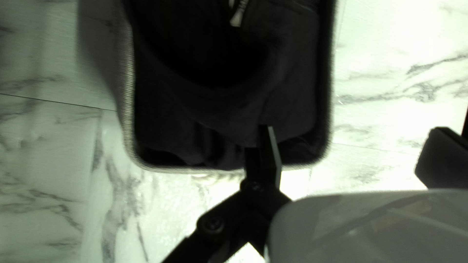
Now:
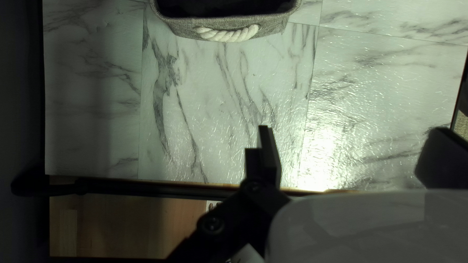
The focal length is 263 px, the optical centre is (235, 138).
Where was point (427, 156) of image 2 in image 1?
on the gripper
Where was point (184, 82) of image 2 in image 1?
[148, 211]
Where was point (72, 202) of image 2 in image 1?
out of view
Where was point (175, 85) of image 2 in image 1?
[136, 215]
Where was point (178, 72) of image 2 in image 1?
[141, 199]
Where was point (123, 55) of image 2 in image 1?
[60, 179]
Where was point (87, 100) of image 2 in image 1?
out of view
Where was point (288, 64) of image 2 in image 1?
[281, 184]
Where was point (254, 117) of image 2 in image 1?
hidden
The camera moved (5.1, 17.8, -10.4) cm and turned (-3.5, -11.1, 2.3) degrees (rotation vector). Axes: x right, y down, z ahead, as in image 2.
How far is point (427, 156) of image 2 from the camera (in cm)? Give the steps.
Match in image 1: it moves with the camera, so can't triangulate
Estimated depth ≈ 14.0 cm
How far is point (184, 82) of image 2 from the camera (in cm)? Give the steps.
Match in image 1: (148, 211)
Lens distortion: small
Corrected for the turn = (148, 211) rotated by (3.5, 11.1, -2.3) degrees = (205, 194)
Shift in y = 194 − 82 = 112 px
Pixels from centre = 194 − 138 = 56 px
Depth = (focal length × move down − pixels from centre × move ahead) ÷ shift = (263 × 17.8 − 56 × (-10.4)) ÷ 112 = (4681.4 − (-582.4)) ÷ 112 = 5263.8 ÷ 112 = 47.0 cm
